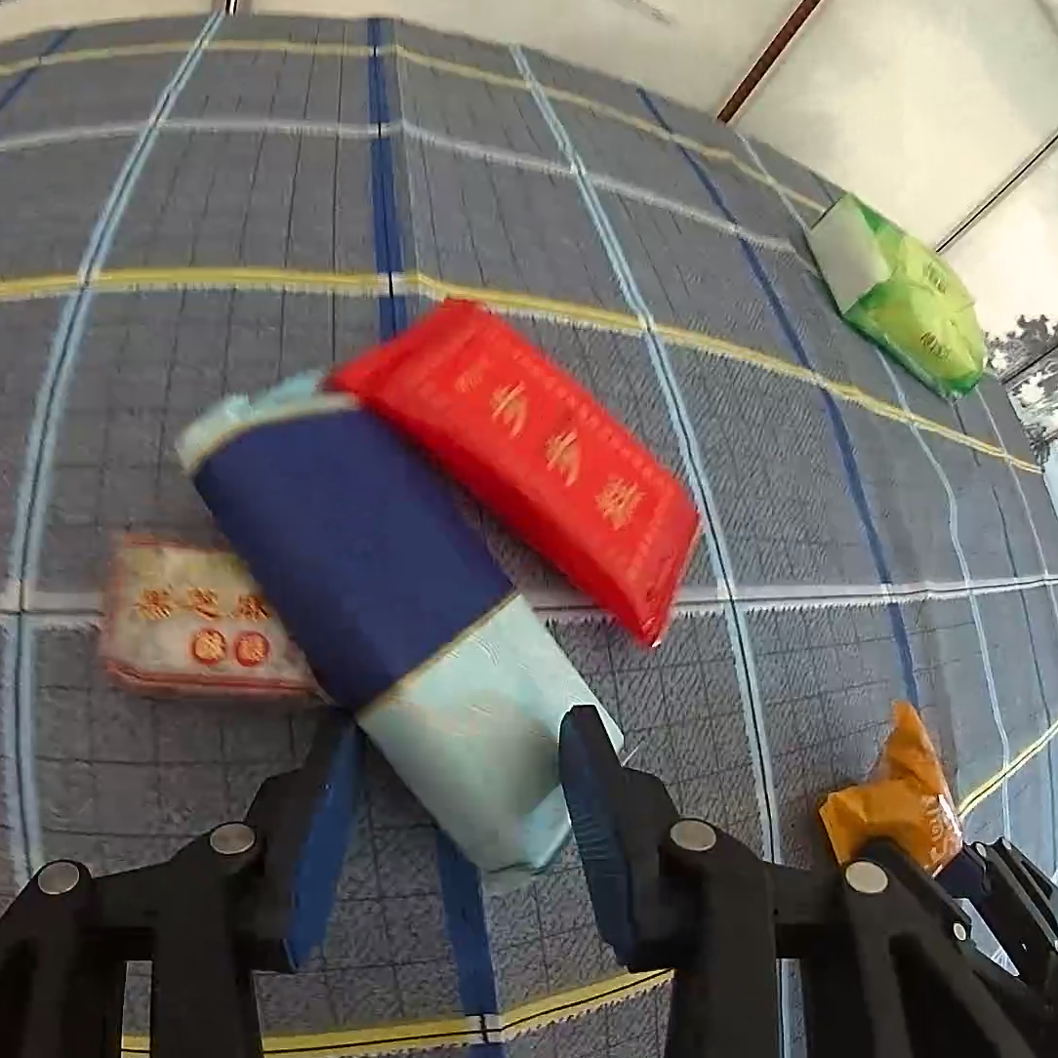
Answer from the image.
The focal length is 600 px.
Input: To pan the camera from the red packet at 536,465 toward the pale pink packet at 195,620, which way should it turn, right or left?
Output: left
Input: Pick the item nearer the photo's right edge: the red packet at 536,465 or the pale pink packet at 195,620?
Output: the red packet
